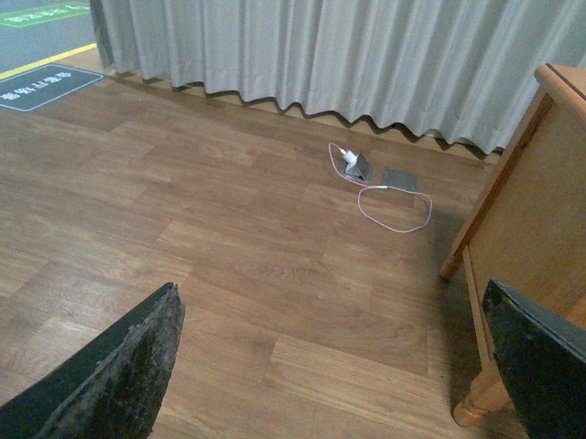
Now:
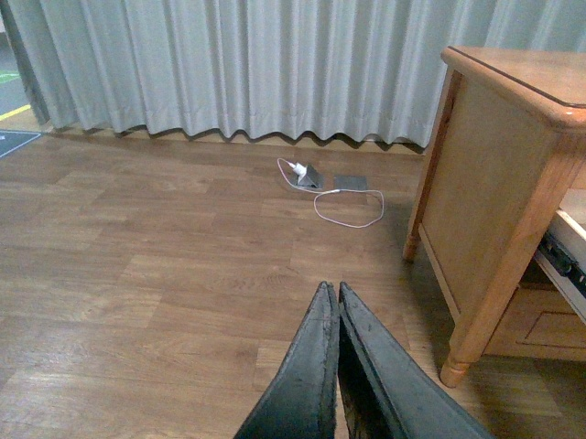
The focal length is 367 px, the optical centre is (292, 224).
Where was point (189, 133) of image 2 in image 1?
[245, 99]
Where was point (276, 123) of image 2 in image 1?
[334, 102]
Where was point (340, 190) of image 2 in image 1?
[387, 187]
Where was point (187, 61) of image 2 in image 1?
[255, 24]
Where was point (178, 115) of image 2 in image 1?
[236, 78]
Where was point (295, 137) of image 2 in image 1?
[351, 120]
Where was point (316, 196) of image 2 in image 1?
[361, 189]
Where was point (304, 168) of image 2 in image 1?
[355, 157]
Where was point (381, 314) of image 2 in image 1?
[405, 331]
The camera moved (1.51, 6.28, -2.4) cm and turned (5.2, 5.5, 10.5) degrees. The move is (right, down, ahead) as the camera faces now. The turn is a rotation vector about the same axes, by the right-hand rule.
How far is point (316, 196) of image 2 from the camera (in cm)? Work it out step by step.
In image 1: (361, 189)
Lens distortion: small
Without the rotation = (361, 189) rotated by (-5.2, -5.5, -10.5) degrees = (321, 214)
Shift in y = 214 - 196 = 18 px
Pixels from centre = 214 - 224 = -10 px
Depth = (focal length × move down - pixels from centre × move ahead) / shift = (367 × 6.28 - (-10) × (-2.4)) / 18 = (2304.76 - 24) / 18 = 2280.76 / 18 = 126.7 cm
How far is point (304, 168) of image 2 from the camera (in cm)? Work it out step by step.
In image 1: (355, 157)
Lens distortion: small
Without the rotation = (355, 157) rotated by (-5.2, -5.5, -10.5) degrees = (309, 184)
Shift in y = 184 - 168 = 16 px
Pixels from centre = 184 - 224 = -40 px
Depth = (focal length × move down - pixels from centre × move ahead) / shift = (367 × 6.28 - (-40) × (-2.4)) / 16 = (2304.76 - 96) / 16 = 2208.76 / 16 = 138.0 cm
